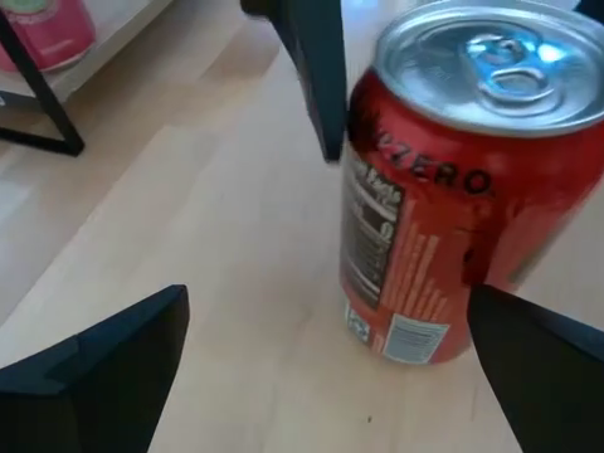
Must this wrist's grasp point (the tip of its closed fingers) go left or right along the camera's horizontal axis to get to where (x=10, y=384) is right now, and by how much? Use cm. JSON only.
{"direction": "left", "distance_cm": 4.5}

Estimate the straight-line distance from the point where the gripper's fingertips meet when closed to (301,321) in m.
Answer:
0.082

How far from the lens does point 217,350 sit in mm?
180

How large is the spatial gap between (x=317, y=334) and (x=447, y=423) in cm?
6.2

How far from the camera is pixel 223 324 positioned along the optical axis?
188 millimetres

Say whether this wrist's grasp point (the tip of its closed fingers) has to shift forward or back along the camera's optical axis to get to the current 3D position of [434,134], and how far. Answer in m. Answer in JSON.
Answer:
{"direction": "back", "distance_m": 0.020}

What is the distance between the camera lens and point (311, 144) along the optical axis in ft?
0.858

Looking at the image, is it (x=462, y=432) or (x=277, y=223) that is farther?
(x=277, y=223)

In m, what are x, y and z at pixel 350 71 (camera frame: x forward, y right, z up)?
(0.308, 0.036, 0.116)

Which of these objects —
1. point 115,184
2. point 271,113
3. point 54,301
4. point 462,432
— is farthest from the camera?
point 271,113

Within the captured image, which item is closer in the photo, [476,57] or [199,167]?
[476,57]

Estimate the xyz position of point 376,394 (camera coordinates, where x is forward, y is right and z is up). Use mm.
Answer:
(168, 30, -69)

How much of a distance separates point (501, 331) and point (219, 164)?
19.8 centimetres

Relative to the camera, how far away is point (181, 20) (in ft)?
1.208

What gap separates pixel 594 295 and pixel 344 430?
0.133 metres

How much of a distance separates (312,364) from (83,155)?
0.202 m

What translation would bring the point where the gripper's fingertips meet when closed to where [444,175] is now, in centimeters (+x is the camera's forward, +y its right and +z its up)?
(-1.8, 2.7, 3.1)

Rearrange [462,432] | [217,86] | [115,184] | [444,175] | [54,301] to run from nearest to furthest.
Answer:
[444,175] → [462,432] → [54,301] → [115,184] → [217,86]

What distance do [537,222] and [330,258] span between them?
0.395ft

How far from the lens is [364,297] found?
140mm

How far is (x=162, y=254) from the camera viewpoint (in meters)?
0.212

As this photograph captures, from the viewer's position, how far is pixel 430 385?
0.170 m

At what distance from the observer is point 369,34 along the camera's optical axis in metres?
0.338

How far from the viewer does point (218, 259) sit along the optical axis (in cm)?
21.0

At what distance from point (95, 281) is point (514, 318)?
191 mm

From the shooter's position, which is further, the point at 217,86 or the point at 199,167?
the point at 217,86

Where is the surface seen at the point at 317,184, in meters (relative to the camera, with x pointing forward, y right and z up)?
(0.240, 0.009, 0.025)
